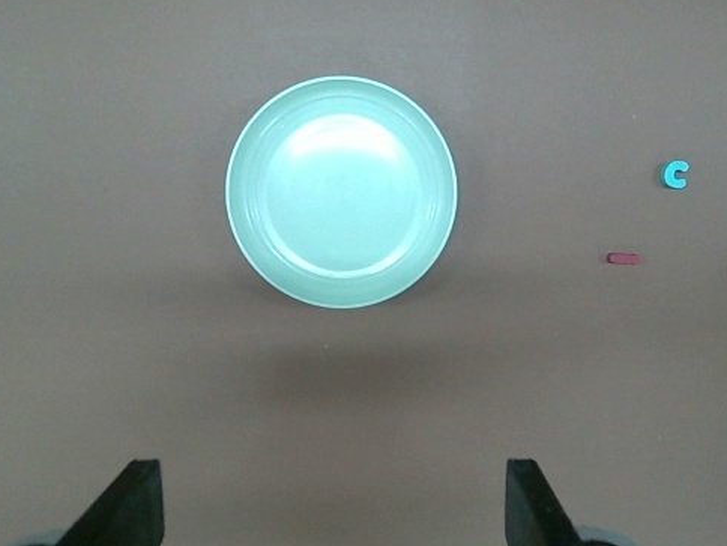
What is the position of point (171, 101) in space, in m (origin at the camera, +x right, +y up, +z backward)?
(-0.167, 0.150, -0.504)

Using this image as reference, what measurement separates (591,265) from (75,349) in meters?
0.48

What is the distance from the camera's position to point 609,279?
538 mm

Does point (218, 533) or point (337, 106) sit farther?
point (218, 533)

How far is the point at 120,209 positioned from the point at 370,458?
327 millimetres

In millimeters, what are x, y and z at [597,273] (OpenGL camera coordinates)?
(217, 0, -537)

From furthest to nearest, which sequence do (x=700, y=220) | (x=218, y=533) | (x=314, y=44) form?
(x=218, y=533), (x=700, y=220), (x=314, y=44)

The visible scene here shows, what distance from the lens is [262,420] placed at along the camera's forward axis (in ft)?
1.83

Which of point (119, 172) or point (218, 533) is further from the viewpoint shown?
point (218, 533)

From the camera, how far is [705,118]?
20.18 inches

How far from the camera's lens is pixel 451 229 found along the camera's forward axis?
0.50m

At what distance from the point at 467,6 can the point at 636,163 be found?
20.6 cm

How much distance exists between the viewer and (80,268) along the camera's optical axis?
1.740 feet

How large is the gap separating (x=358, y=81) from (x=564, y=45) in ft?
0.61

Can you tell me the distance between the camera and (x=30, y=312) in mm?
537

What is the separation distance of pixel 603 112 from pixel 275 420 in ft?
1.36

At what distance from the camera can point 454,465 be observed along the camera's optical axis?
57.0 centimetres

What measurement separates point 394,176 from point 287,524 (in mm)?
352

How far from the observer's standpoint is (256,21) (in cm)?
49.3

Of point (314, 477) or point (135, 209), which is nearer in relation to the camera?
point (135, 209)

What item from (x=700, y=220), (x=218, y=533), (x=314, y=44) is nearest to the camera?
(x=314, y=44)

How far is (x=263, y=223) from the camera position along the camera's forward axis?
1.684 ft

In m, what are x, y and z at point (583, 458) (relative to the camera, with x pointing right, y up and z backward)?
(0.215, -0.181, -0.571)
